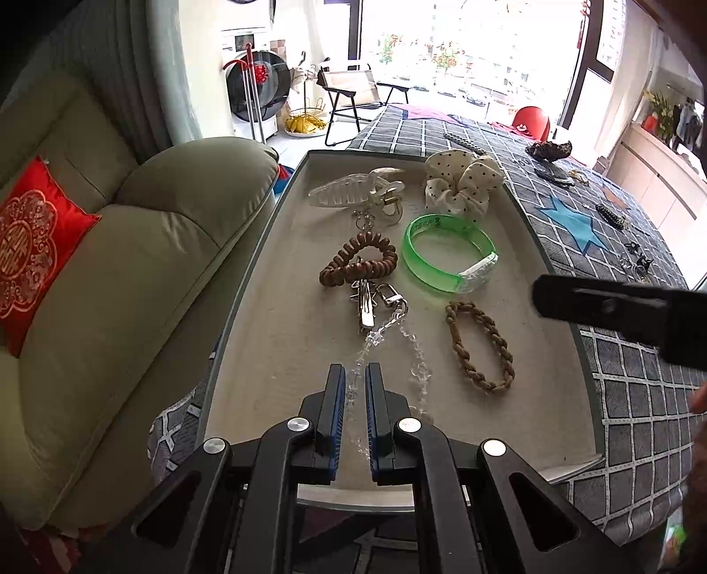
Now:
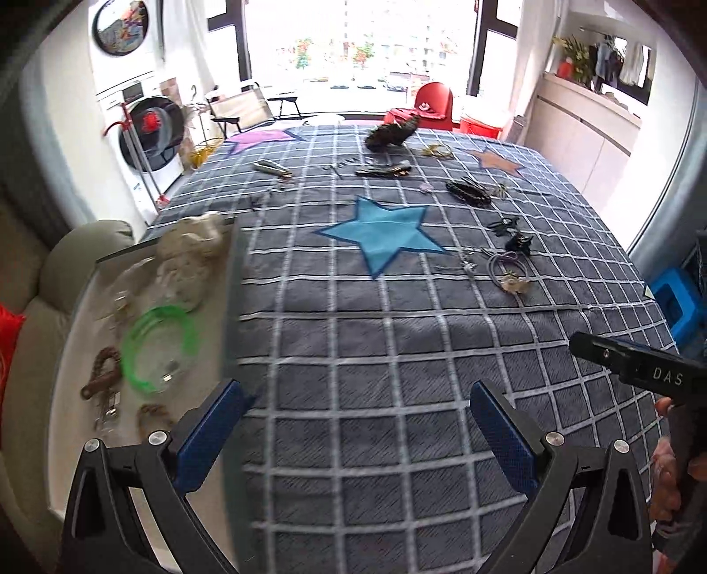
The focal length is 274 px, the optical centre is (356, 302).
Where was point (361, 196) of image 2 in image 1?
[550, 193]
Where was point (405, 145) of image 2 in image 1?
[555, 163]
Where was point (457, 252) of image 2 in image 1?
[615, 255]
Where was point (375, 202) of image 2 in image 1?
[561, 201]
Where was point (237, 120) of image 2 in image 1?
[352, 94]
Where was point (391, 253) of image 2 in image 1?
[586, 242]
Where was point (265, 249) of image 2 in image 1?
hidden
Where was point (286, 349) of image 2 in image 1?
hidden
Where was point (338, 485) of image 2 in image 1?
[603, 386]
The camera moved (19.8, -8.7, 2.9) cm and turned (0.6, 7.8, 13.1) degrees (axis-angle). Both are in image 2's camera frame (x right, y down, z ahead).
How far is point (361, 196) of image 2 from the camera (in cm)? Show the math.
Same point in image 1: (550, 193)
Lens distortion: too large to triangulate
Depth ≈ 31.8 cm
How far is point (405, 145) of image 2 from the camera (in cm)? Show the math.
Same point in image 1: (555, 163)
Lens distortion: too large to triangulate
Depth ≈ 44.0 cm
